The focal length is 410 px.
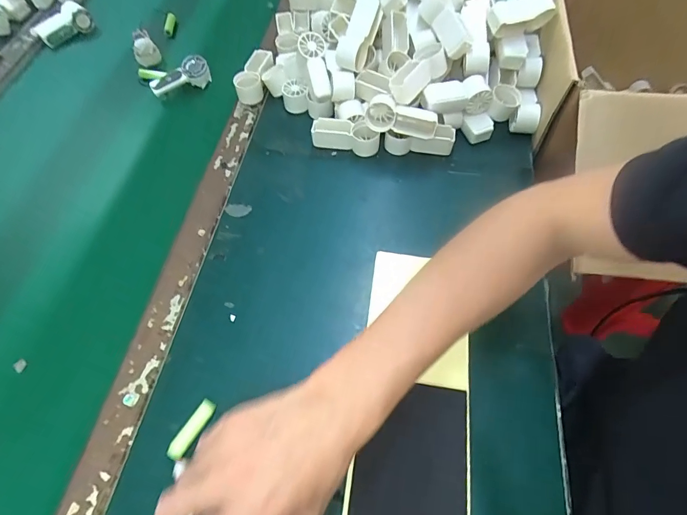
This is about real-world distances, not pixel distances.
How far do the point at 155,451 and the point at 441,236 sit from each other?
39.1 cm

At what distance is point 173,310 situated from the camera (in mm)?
454

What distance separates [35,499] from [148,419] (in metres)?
0.26

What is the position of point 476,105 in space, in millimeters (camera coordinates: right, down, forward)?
(176, -201, 541)

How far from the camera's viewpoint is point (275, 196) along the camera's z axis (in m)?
0.53

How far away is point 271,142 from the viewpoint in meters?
0.59

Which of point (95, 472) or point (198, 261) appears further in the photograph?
point (198, 261)

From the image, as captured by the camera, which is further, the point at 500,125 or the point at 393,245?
the point at 500,125

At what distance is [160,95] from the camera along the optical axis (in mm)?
652

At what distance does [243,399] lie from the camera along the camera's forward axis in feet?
1.35

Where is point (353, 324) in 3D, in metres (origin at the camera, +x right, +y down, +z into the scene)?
(0.011, 0.072, 0.444)

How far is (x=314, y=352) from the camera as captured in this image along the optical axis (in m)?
0.43

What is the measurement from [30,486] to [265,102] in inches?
23.41

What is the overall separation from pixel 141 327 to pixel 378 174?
346 millimetres

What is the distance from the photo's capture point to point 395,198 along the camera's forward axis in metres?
0.54

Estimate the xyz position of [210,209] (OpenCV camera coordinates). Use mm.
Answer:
(-171, -61, 527)

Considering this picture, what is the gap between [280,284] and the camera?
1.548 feet

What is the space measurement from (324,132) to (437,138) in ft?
0.49

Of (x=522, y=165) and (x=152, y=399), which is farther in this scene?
(x=522, y=165)

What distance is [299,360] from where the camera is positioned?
0.43 m

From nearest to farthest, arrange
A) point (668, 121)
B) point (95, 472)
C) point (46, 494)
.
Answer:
point (95, 472), point (668, 121), point (46, 494)

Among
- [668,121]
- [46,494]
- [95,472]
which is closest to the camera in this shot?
[95,472]

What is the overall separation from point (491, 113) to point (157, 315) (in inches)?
19.27
